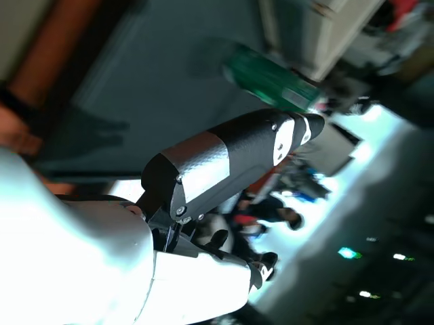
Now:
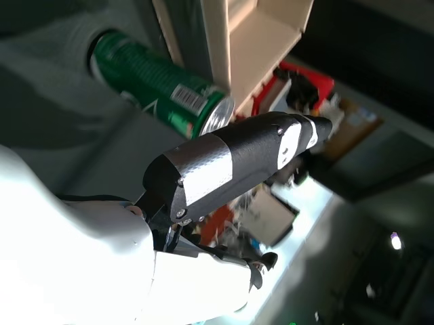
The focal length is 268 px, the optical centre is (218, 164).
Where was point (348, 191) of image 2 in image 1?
[422, 118]
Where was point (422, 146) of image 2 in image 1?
out of view
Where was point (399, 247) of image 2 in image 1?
out of view
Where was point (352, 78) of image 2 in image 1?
out of view
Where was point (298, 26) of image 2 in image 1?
out of view
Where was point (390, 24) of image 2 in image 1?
out of view
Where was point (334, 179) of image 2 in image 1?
[406, 104]
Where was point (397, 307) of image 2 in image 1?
out of view
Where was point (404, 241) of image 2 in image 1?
out of view
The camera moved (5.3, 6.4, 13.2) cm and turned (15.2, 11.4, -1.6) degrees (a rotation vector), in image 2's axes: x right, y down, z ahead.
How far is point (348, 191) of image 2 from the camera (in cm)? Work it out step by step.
In image 1: (422, 118)
Lens distortion: small
Corrected for the turn = (422, 118) rotated by (-15.2, -11.4, 1.6) degrees = (347, 195)
Disparity in y = 195 − 191 = 4 px, too small to triangulate
Estimated depth ≈ 459.0 cm
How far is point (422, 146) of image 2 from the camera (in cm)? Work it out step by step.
In image 1: out of view, so can't triangulate
Estimated depth ≈ 320.2 cm
